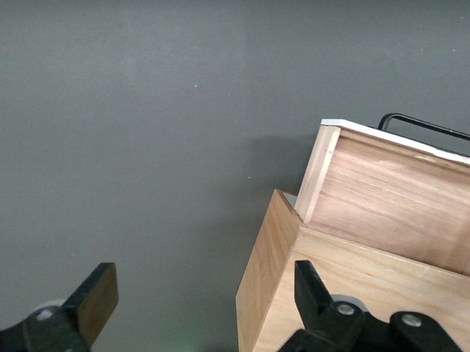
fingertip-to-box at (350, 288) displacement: 18.3 centimeters right, 13.1 centimeters down and 24.9 centimeters forward
